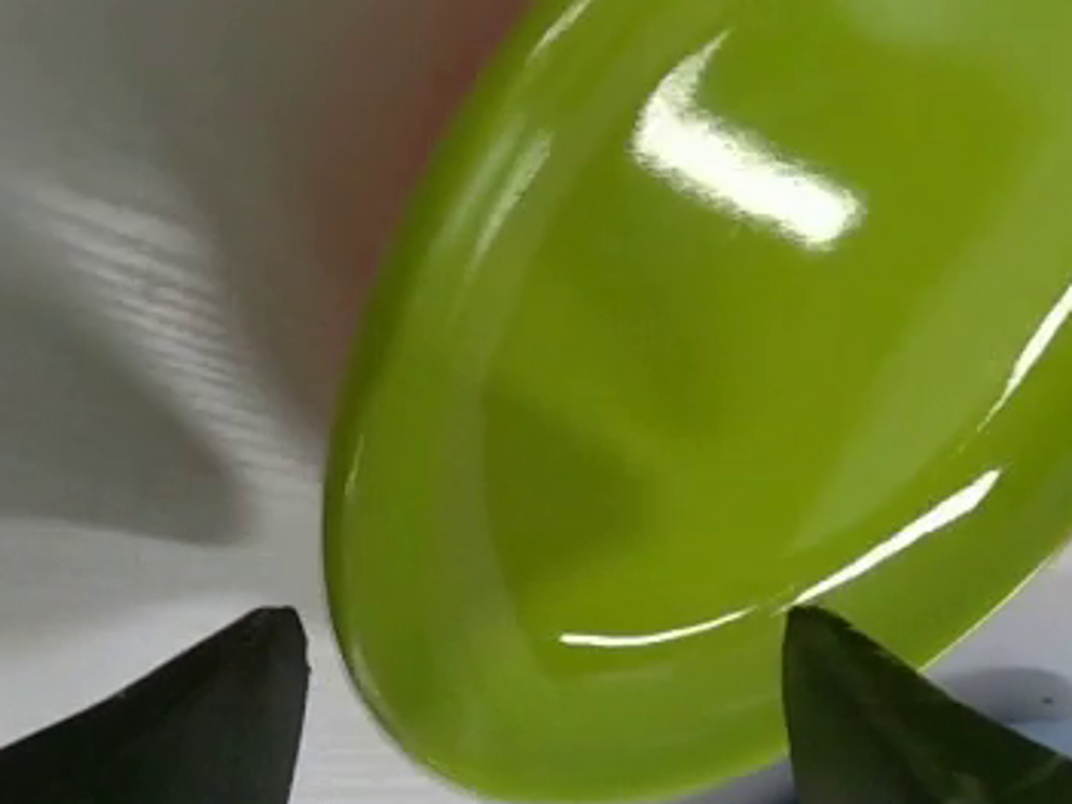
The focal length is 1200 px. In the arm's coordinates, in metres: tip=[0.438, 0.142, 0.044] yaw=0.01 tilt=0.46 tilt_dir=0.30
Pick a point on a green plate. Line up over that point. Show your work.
Green plate: pixel (896, 160)
Spot straight below the gripper: (500, 570)
Offset right in the image ≈ 0.056 m
Offset up in the image ≈ 0.043 m
Image right, in the arm's axes = (cos(yaw), sin(yaw)) = (cos(0.01), sin(0.01)) = (1.000, 0.010)
Image up, in the arm's axes = (-sin(yaw), cos(yaw)) = (-0.010, 1.000)
Move = offset right * image right + offset up * image up = 0.056 * (1.000, 0.010) + 0.043 * (-0.010, 1.000) = (0.056, 0.044) m
New position = tip + move = (0.438, 0.142) + (0.056, 0.044) = (0.494, 0.186) m
Length of the move = sqrt(0.056^2 + 0.044^2) = 0.071 m
Lined up already (within 0.02 m)? 0.071 >= 0.02, so no
